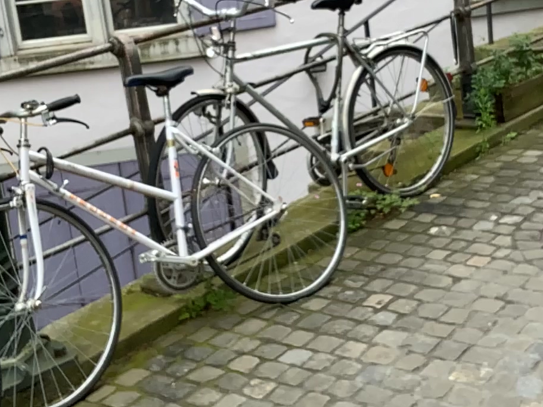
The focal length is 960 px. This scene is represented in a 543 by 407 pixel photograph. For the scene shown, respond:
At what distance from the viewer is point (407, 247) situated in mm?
3795

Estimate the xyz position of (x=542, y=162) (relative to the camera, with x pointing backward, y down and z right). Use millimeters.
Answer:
(-4476, -190, 1270)

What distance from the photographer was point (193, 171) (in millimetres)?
3395

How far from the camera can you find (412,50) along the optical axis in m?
4.12

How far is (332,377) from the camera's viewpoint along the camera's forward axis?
2935 mm

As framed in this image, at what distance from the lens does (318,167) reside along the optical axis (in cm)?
407

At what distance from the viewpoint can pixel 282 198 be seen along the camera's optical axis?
12.1 feet

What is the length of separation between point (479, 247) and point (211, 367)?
1188 millimetres

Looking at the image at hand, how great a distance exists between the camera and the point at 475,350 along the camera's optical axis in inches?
116

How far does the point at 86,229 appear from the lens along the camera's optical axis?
3162mm

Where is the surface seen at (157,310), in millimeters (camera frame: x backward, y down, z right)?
(-3503, 380, -407)

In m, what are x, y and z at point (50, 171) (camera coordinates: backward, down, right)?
(-3.07, -0.10, -0.70)

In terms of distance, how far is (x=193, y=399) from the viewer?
294 centimetres
